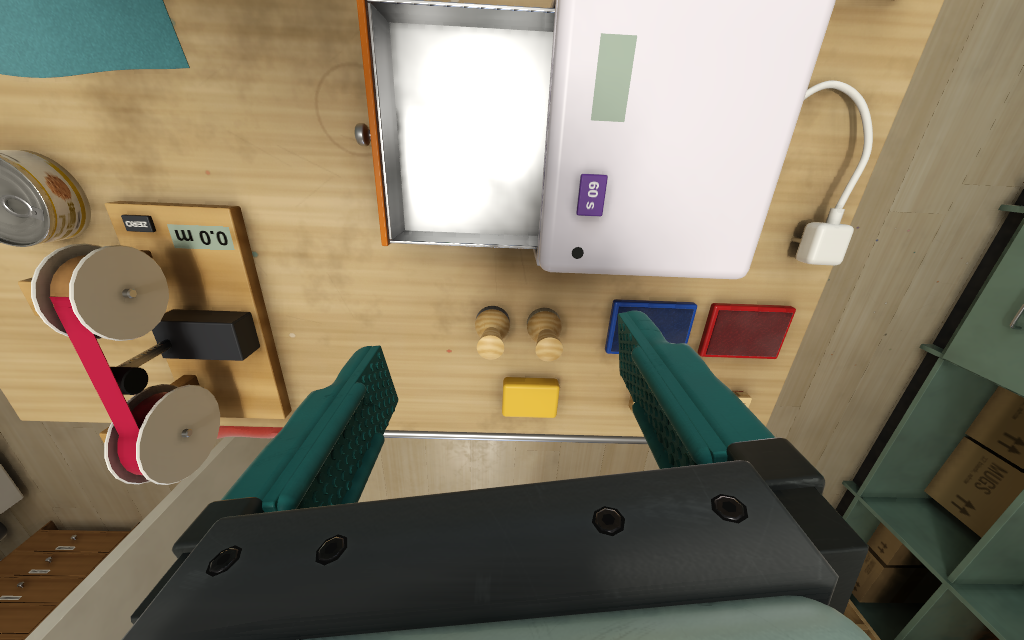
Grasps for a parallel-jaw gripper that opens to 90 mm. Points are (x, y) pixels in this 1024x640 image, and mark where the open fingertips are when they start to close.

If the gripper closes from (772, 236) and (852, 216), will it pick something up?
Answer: Yes

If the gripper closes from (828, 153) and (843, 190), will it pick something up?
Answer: Yes

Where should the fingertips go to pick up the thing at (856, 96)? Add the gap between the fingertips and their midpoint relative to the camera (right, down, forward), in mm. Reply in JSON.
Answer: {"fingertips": [[777, 226], [850, 206]], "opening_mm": 71, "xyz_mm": [307, -106, 376]}

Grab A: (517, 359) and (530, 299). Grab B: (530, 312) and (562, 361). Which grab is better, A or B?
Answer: B

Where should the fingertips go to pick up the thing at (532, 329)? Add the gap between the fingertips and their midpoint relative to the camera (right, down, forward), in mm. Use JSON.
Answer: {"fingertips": [[525, 339], [567, 330]], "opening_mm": 47, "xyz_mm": [37, 16, 397]}

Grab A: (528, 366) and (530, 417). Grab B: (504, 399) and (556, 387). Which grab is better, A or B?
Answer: A

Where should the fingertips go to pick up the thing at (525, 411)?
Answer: [[496, 384], [561, 400]]

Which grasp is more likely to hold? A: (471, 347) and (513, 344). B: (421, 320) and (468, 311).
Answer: A

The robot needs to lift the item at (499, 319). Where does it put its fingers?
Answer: [[470, 332], [513, 335]]

